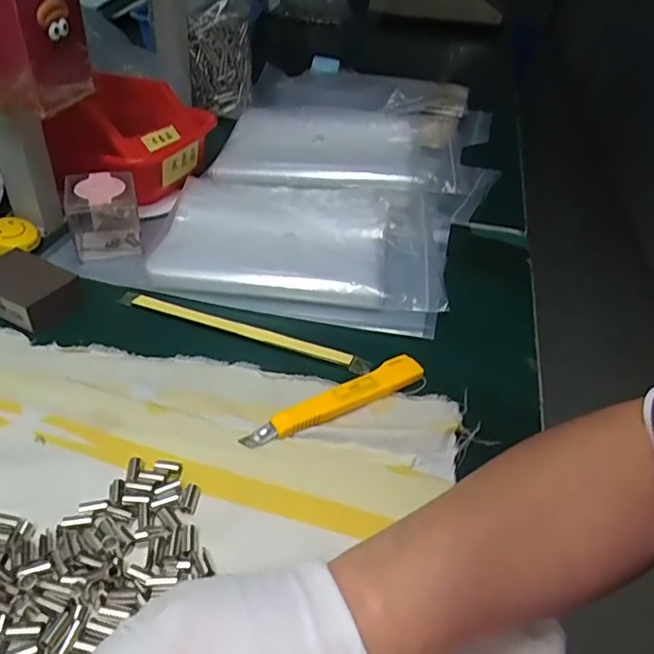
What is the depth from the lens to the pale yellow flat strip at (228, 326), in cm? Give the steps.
Opposite edges: (133, 299), (352, 361)
Real size parallel to the image plane ≈ 16.8 cm
Size in the image = √((352 - 133)² + (361 - 299)²) = 228 px
Focal length ≈ 570 px
Distance from the camera = focal length × real size / size in the image = 570 × 16.8 / 228 = 42.0 cm
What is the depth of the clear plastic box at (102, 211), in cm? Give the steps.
Opposite edges: (101, 172), (101, 259)
Real size parallel to the image plane ≈ 7.4 cm
Size in the image = 259 - 172 = 87 px
Distance from the camera = focal length × real size / size in the image = 570 × 7.4 / 87 = 48.5 cm
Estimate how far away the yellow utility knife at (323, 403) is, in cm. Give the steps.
Opposite edges: (245, 446), (418, 363)
Real size parallel to the image plane ≈ 12.4 cm
Size in the image = √((418 - 245)² + (446 - 363)²) = 192 px
Distance from the camera = focal length × real size / size in the image = 570 × 12.4 / 192 = 36.8 cm
